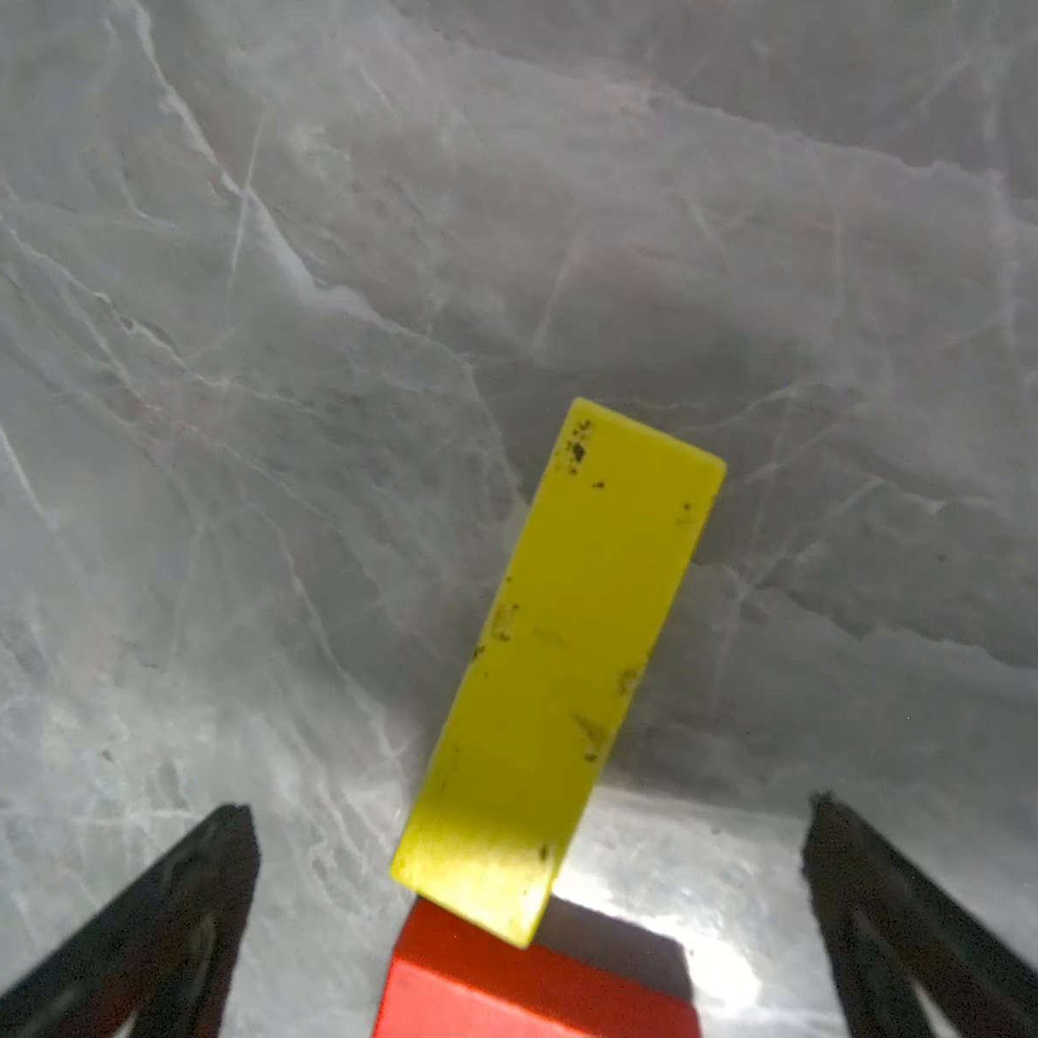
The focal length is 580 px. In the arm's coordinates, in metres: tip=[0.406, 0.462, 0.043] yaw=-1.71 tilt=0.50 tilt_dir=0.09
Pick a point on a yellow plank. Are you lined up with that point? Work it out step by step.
Yellow plank: pixel (566, 656)
Going straight down, the gripper lands at: (515, 811)
Offset right in the picture ≈ 0.009 m
Offset up in the picture ≈ 0.027 m
Picture right, in the arm's axes = (cos(yaw), sin(yaw)) = (cos(-1.71), sin(-1.71)) = (-0.139, -0.990)
Picture up, in the arm's axes = (-sin(yaw), cos(yaw)) = (0.990, -0.139)
Move = offset right × picture right + offset up × picture up = 0.009 × (-0.139, -0.990) + 0.027 × (0.990, -0.139) = (0.025, -0.013) m
Goal = tip + move = (0.406, 0.462) + (0.025, -0.013) = (0.431, 0.449) m
Length of the move = √(0.025² + (-0.013)²) = 0.028 m
Lined up (within 0.02 m)? 0.028 ≥ 0.02, so no
